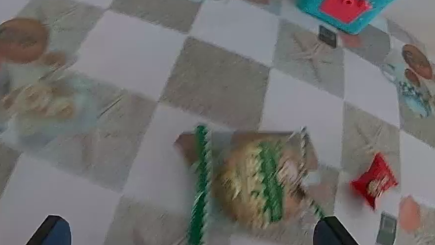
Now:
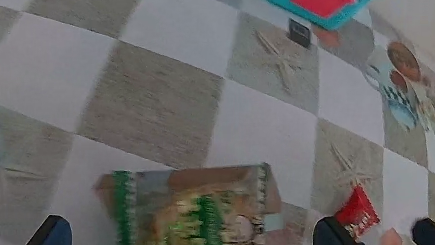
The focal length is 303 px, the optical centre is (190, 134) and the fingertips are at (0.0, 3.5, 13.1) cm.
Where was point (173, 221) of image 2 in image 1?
[241, 162]
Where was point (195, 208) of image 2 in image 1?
[256, 152]
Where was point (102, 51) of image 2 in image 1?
[175, 43]
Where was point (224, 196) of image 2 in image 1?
[278, 144]
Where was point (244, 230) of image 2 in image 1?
[292, 172]
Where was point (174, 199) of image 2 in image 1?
[241, 146]
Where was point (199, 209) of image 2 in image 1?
[260, 151]
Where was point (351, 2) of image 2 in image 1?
[367, 9]
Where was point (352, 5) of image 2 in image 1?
[368, 11]
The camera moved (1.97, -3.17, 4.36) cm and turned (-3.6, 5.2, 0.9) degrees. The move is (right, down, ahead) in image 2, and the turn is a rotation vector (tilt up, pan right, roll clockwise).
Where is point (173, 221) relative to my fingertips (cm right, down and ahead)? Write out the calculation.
Match in image 1: (241, 162)
Lens distortion: small
Without the rotation = (241, 162) rotated by (3.6, -5.2, -0.9) degrees = (213, 142)
Parallax in y = 142 - 221 = -79 px
Pixels from centre = 142 - 134 = 8 px
Depth = (focal length * move down - pixels from centre * move ahead) / parallax = (303 * (-3.17) - 8 * 4.36) / (-79) = (-960.51 - 34.88) / (-79) = -995.39 / (-79) = 12.6 cm
Right of the camera = (x - centre x) * depth / focal length = (173 - 190) * 12.6 / 303 = -0.7 cm
Down from the camera = (y - centre y) * depth / focal length = (221 - 134) * 12.6 / 303 = 3.6 cm
From the fingertips = (right, down, depth) - fingertips = (-0.7, 3.6, 12.6) - (0.0, 3.5, 13.1) = (-0.7, 0.1, -0.5) cm
Between the fingers? yes
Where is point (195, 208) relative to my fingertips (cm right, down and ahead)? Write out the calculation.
Match in image 1: (256, 152)
Lens distortion: small
Without the rotation = (256, 152) rotated by (3.6, -5.2, -0.9) degrees = (228, 132)
Parallax in y = 132 - 208 = -76 px
Pixels from centre = 132 - 134 = -2 px
Depth = (focal length * move down - pixels from centre * move ahead) / parallax = (303 * (-3.17) - (-2) * 4.36) / (-76) = (-960.51 - (-8.72)) / (-76) = -951.79 / (-76) = 12.5 cm
Right of the camera = (x - centre x) * depth / focal length = (195 - 190) * 12.5 / 303 = 0.2 cm
Down from the camera = (y - centre y) * depth / focal length = (208 - 134) * 12.5 / 303 = 3.1 cm
From the fingertips = (right, down, depth) - fingertips = (0.2, 3.1, 12.5) - (0.0, 3.5, 13.1) = (0.2, -0.4, -0.6) cm
Between the fingers? yes
